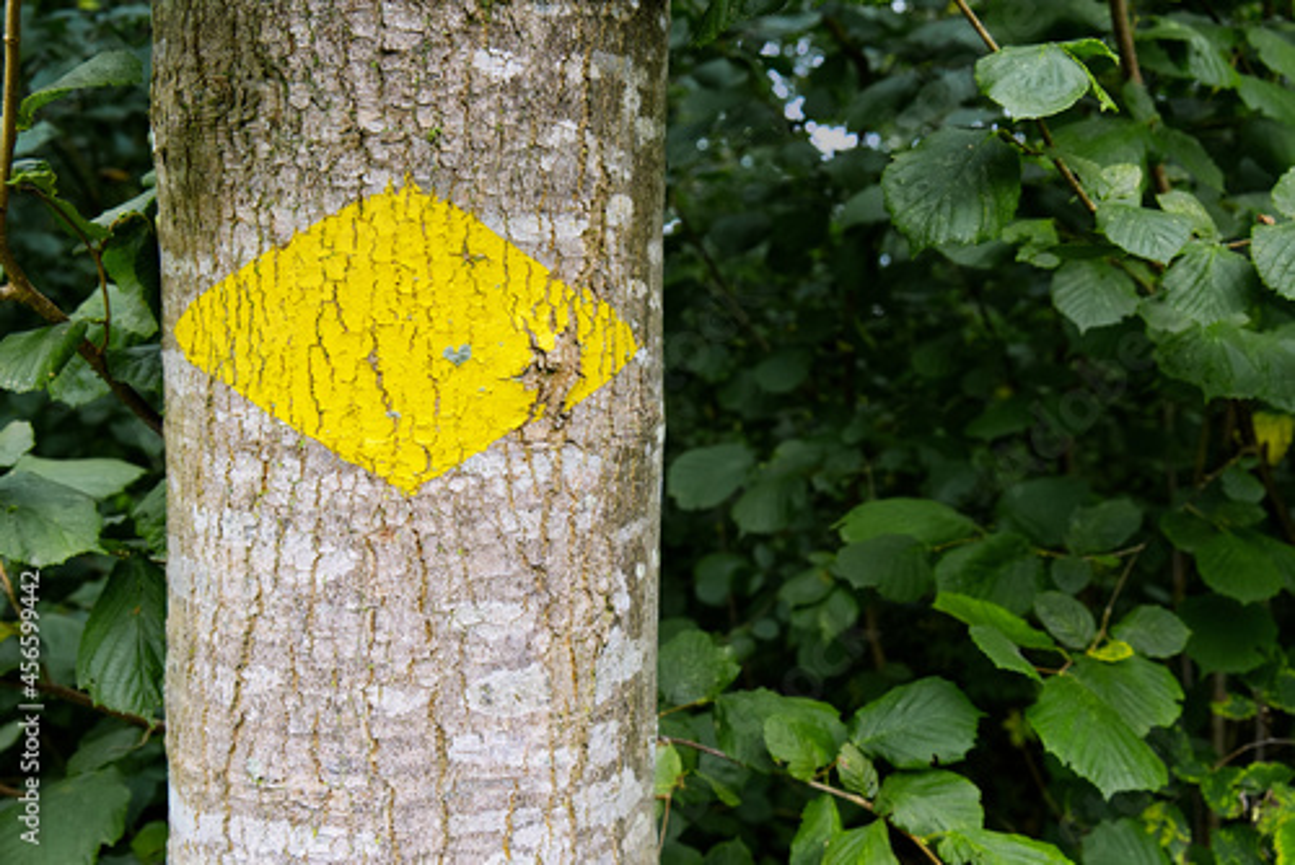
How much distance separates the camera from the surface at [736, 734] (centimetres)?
around 68.5 centimetres
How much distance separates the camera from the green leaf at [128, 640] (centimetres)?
around 61.3 centimetres
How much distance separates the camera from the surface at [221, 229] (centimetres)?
around 49.5 centimetres
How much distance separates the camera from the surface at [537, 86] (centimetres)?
around 48.9 centimetres
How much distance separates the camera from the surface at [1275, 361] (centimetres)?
around 71.4 centimetres
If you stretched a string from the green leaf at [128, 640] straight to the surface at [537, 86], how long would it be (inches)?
around 13.3 inches
